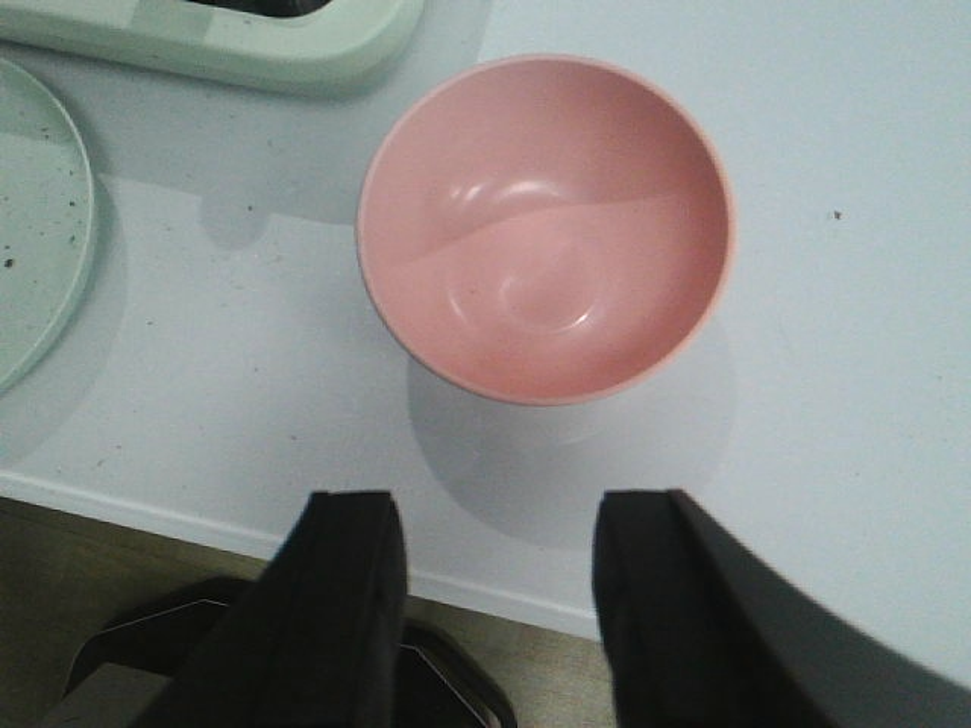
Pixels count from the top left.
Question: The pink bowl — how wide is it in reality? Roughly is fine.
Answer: 13 cm

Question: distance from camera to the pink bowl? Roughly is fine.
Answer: 32 cm

